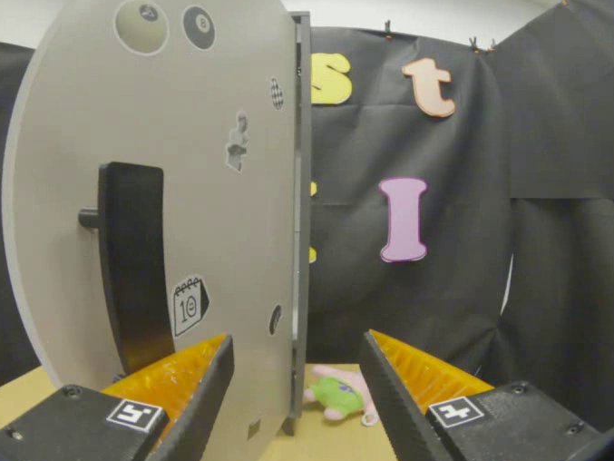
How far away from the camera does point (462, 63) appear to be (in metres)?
0.873

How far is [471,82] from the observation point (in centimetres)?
87.7

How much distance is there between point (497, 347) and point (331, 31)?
1.552 m

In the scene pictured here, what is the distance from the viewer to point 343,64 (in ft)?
2.988

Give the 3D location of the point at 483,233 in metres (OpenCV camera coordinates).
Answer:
(0.634, 0.012, 0.931)

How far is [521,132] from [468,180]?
0.983 ft

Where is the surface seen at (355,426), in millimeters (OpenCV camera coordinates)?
(121, 513, 531)

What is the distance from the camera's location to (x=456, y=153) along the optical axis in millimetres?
913

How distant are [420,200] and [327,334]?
625 millimetres

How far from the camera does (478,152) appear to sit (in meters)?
0.908

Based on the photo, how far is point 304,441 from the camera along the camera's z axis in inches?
19.01

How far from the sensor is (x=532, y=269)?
0.791m

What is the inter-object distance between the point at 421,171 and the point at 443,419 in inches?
38.25

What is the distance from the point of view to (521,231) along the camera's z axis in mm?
853
